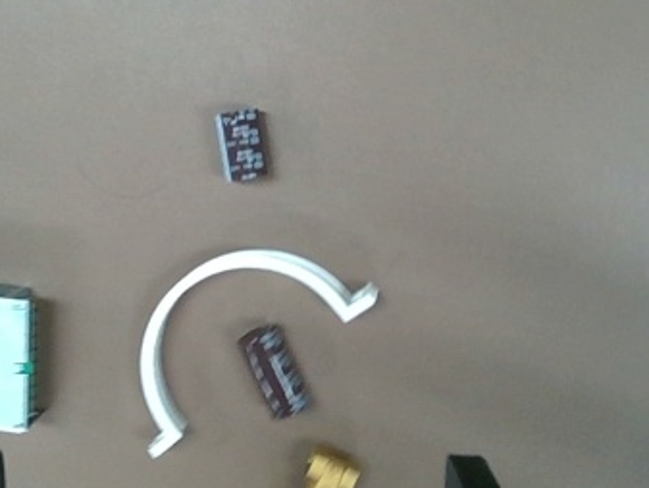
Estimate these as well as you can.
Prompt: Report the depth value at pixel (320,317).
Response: 54.0 centimeters

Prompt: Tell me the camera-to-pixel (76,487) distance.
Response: 57.0 centimeters

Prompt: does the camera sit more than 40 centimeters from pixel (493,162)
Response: yes

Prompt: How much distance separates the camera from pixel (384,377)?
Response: 54.7 centimeters

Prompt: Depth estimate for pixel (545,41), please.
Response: 50.1 centimeters

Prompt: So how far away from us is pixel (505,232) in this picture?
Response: 52.5 centimeters

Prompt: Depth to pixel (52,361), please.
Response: 55.2 centimeters

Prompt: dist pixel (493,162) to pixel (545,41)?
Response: 8.7 centimeters

